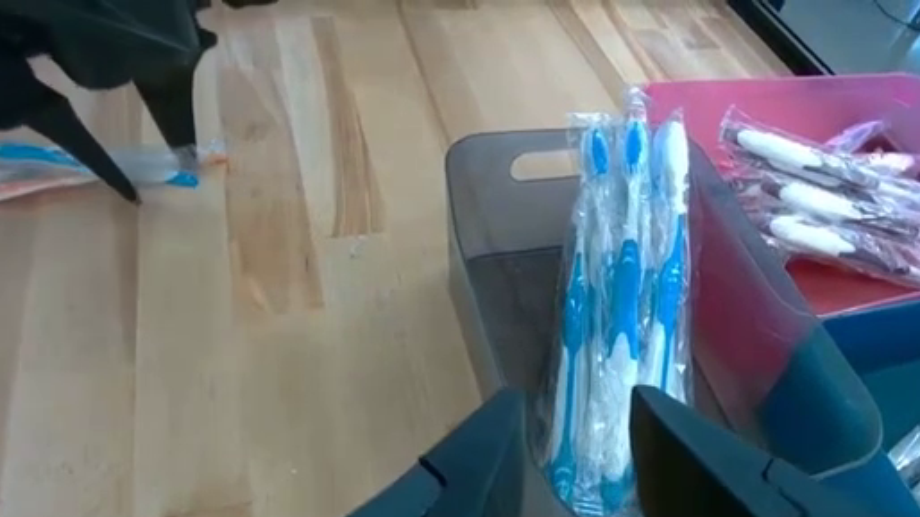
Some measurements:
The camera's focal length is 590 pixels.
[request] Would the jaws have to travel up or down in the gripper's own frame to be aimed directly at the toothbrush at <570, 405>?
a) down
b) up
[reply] a
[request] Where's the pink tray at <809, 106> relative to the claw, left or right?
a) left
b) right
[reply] b
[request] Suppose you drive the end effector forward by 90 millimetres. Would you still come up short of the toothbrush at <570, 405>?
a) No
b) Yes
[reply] b
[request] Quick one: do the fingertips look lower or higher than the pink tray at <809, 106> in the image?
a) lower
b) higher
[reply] a
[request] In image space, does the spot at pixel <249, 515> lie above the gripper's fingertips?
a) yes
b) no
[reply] b
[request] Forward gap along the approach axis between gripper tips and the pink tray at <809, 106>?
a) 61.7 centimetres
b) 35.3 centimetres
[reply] b
